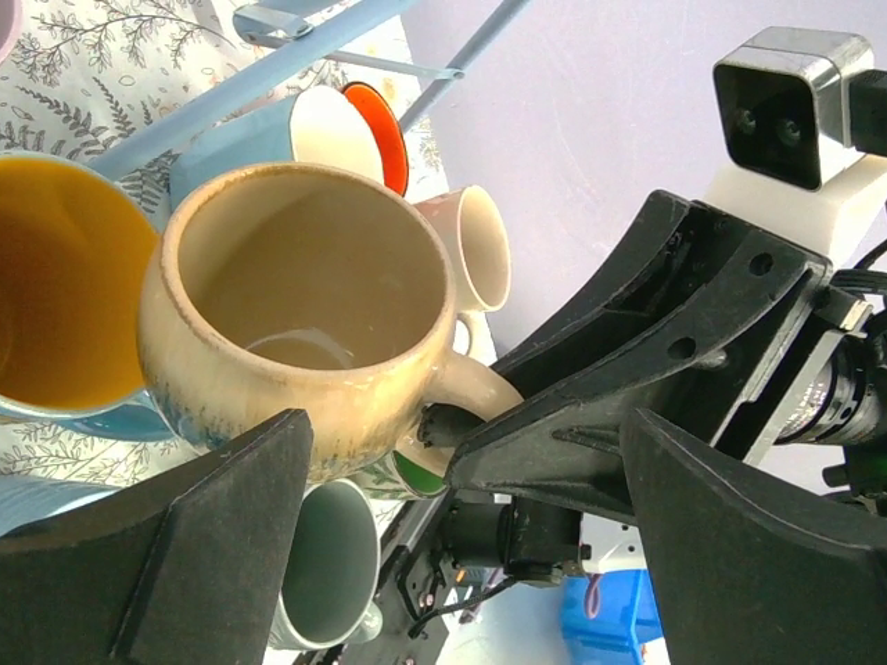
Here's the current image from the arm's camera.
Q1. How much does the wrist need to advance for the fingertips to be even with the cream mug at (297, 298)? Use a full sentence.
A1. Counting only the direction the gripper points, the cream mug at (297, 298) is ahead of the jaw tips by 75 millimetres.

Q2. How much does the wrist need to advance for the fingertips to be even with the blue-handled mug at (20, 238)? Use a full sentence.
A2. Counting only the direction the gripper points, the blue-handled mug at (20, 238) is ahead of the jaw tips by 92 millimetres.

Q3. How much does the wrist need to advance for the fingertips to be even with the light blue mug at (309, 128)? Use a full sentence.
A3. Counting only the direction the gripper points, the light blue mug at (309, 128) is ahead of the jaw tips by 213 millimetres.

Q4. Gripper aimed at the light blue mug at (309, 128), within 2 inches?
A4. no

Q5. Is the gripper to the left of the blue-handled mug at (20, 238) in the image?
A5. no

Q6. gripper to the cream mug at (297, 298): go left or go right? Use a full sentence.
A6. The cream mug at (297, 298) lies to the gripper's left.

